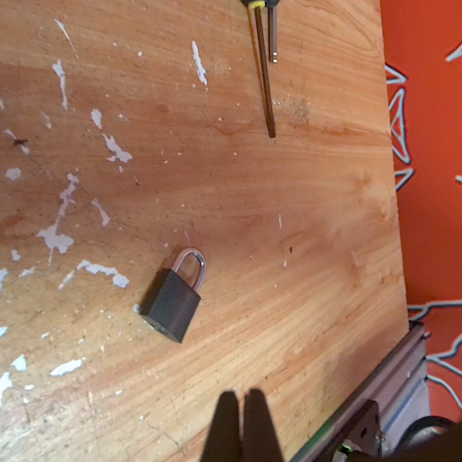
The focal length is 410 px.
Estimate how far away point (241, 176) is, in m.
0.311
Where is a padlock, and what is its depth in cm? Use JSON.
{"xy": [174, 300], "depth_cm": 23.7}
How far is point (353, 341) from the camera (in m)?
0.438
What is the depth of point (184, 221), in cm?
26.2
